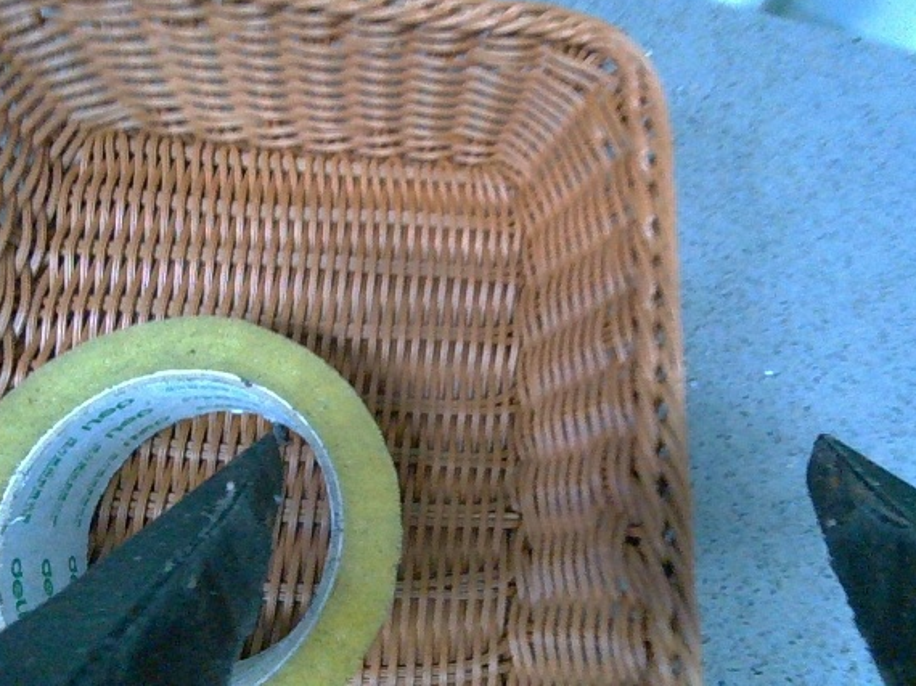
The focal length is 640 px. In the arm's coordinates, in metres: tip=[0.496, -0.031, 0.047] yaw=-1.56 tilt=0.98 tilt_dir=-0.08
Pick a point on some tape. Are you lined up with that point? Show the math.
Tape: pixel (45, 453)
Going straight down, the gripper lands at: (452, 537)
Offset right in the picture ~ -0.104 m
Offset up in the picture ~ 0.011 m
Picture right, in the arm's axes = (cos(yaw), sin(yaw)) = (cos(-1.56), sin(-1.56)) = (0.011, -1.000)
Picture up, in the arm's axes = (-sin(yaw), cos(yaw)) = (1.000, 0.011)
Move = offset right * picture right + offset up * picture up = -0.104 * (0.011, -1.000) + 0.011 * (1.000, 0.011) = (0.010, 0.104) m
Goal = tip + move = (0.496, -0.031) + (0.010, 0.104) = (0.506, 0.073) m
Length of the move = sqrt(0.010**2 + 0.104**2) = 0.104 m
Lined up (within 0.02 m)? 0.104 >= 0.02, so no
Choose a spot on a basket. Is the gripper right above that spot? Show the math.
Basket: pixel (412, 180)
Going straight down, the gripper lands at: (452, 537)
Offset right in the picture ~ -0.021 m
Offset up in the picture ~ 0.131 m
Picture right, in the arm's axes = (cos(yaw), sin(yaw)) = (cos(-1.56), sin(-1.56)) = (0.011, -1.000)
Picture up, in the arm's axes = (-sin(yaw), cos(yaw)) = (1.000, 0.011)
Move = offset right * picture right + offset up * picture up = -0.021 * (0.011, -1.000) + 0.131 * (1.000, 0.011) = (0.131, 0.022) m
Goal = tip + move = (0.496, -0.031) + (0.131, 0.022) = (0.627, -0.009) m
Length of the move = sqrt(0.131**2 + 0.022**2) = 0.133 m
Lined up (within 0.02 m)? 0.133 >= 0.02, so no
